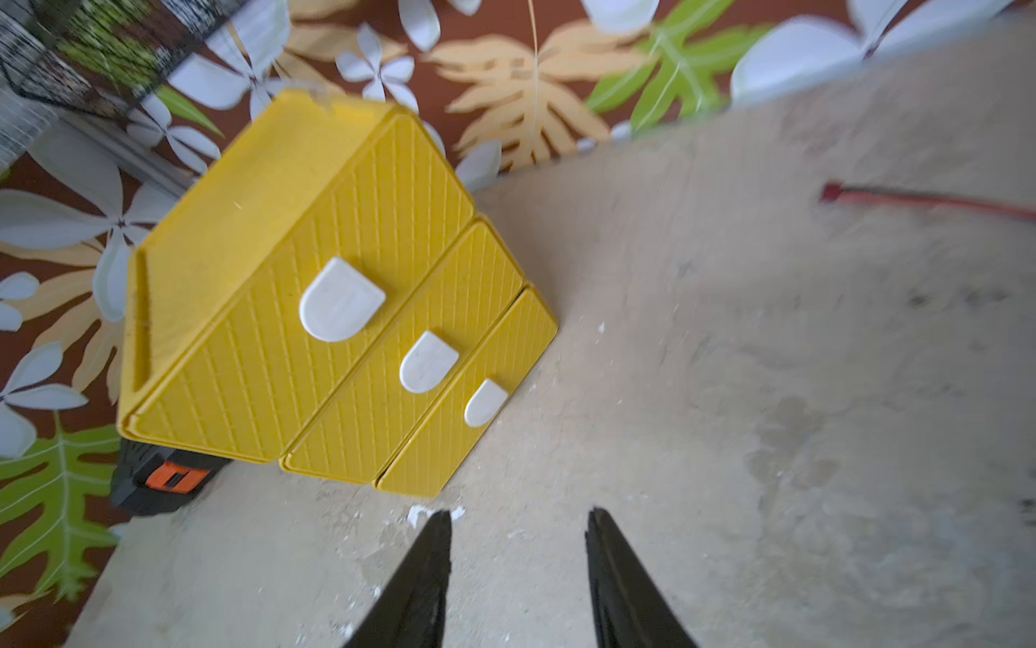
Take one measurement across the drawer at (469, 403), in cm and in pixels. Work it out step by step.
True size ≈ 18.2 cm
Edge pixels: (402, 493), (544, 305)
Size in the image = √((544 - 402)² + (493 - 305)²) = 236 px
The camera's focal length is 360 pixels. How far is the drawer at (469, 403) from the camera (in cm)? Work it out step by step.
Distance = focal length · true size / size in the image = 360 · 18.2 / 236 = 27.8 cm
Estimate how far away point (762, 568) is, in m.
0.211
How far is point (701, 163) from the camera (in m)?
0.363
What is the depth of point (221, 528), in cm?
43.7
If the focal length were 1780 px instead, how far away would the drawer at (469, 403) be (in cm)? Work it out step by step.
Distance = focal length · true size / size in the image = 1780 · 18.2 / 236 = 137.3 cm
